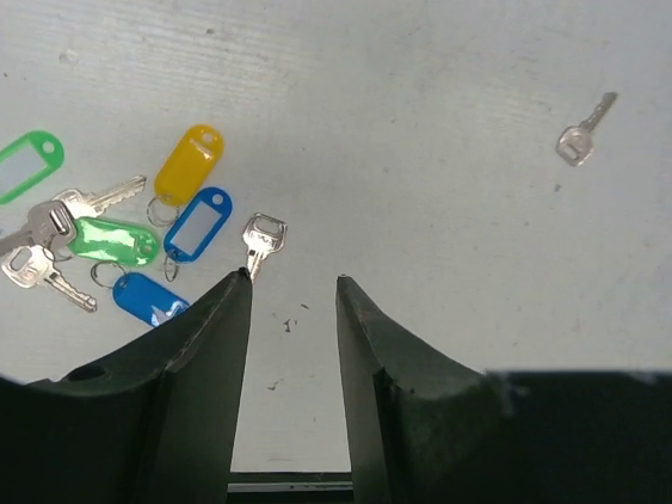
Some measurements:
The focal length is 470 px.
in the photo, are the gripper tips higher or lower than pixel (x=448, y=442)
higher
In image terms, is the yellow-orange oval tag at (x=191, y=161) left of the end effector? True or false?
true
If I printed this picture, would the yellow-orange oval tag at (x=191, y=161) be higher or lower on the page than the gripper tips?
higher
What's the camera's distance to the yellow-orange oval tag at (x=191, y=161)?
roughly 25.7 centimeters
